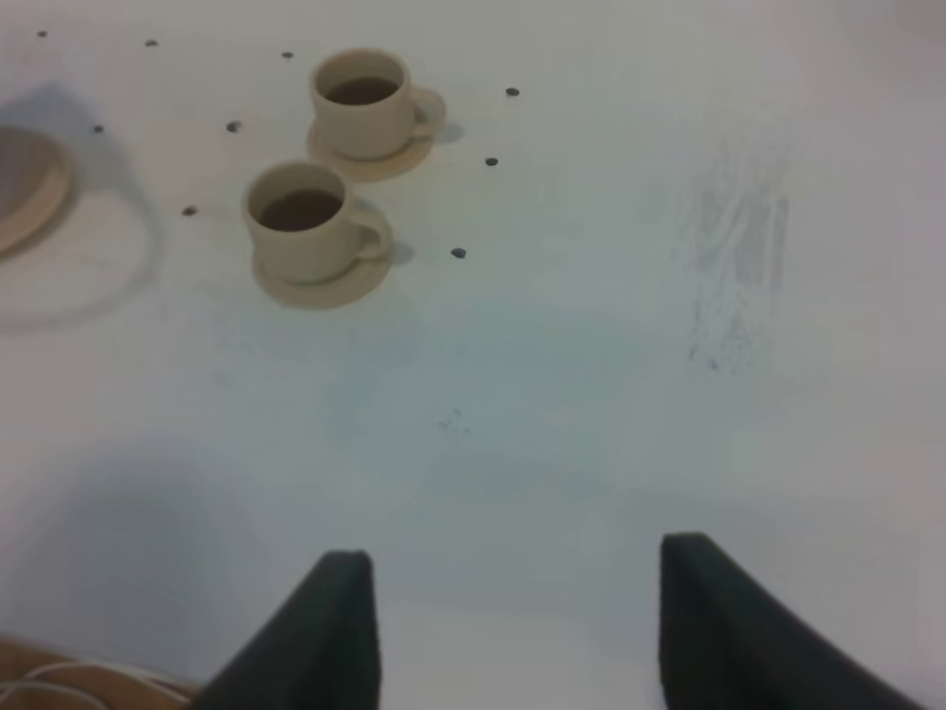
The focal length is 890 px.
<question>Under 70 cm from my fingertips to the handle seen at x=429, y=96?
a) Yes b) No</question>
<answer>a) Yes</answer>
